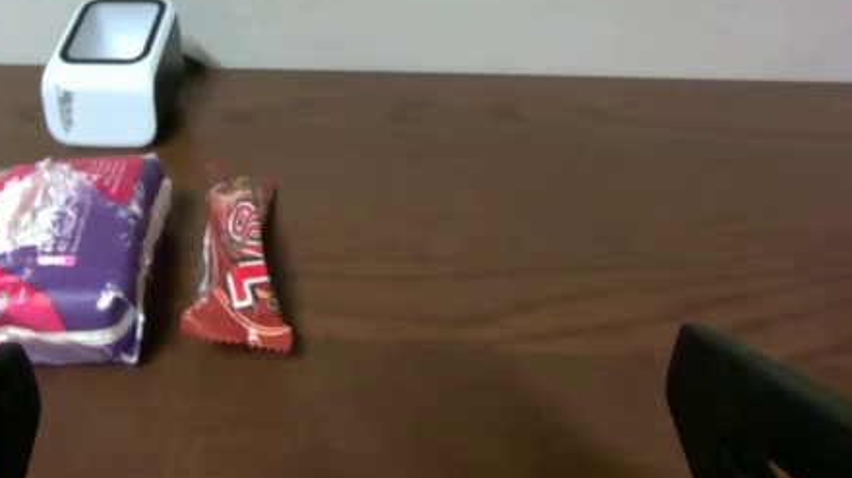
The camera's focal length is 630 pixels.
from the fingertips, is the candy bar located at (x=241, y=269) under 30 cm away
Yes
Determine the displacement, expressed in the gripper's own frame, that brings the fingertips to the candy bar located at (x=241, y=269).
Left 5.0 cm, down 10.6 cm and forward 19.0 cm
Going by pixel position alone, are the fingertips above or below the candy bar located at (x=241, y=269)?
Below
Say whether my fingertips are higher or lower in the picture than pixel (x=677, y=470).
Higher
